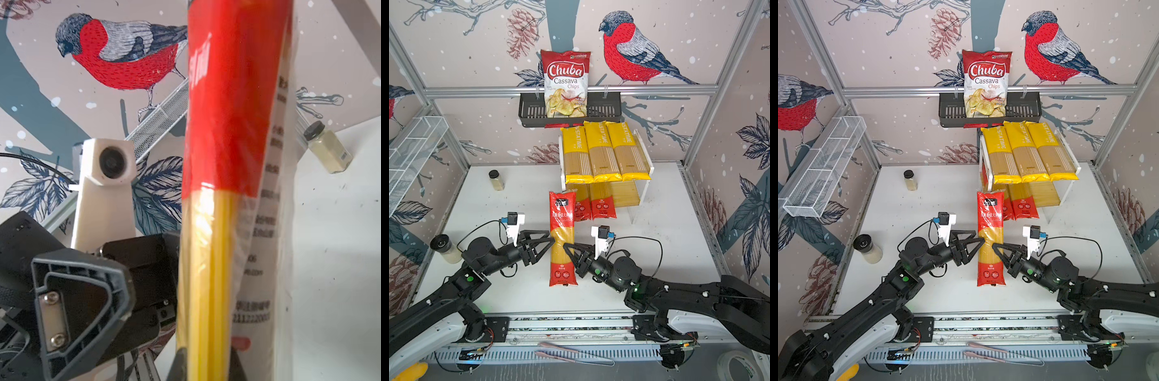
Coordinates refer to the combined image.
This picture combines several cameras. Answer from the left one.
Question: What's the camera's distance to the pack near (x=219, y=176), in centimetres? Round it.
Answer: The pack near (x=219, y=176) lies at roughly 7 cm from the camera.

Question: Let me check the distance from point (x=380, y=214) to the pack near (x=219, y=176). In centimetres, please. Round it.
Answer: The distance of point (x=380, y=214) from the pack near (x=219, y=176) is about 43 cm.

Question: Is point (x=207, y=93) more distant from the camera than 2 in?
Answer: Yep

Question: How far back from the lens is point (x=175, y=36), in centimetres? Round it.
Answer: From where the picture was taken, point (x=175, y=36) is about 77 cm away.

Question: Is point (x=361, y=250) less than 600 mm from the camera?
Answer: Yep

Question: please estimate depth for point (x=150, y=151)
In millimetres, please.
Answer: The estimated depth of point (x=150, y=151) from the camera is 689 mm.

